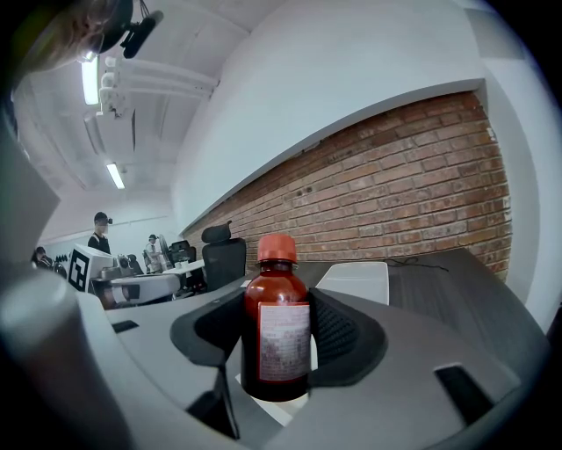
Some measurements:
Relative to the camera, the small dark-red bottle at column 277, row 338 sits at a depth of 6.7 cm.
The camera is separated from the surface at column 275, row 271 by 8.7 cm.
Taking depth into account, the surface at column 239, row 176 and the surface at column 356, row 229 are 89.6 cm apart.
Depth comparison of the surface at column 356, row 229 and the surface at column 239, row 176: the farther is the surface at column 239, row 176.
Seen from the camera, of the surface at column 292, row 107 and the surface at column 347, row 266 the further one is the surface at column 292, row 107.
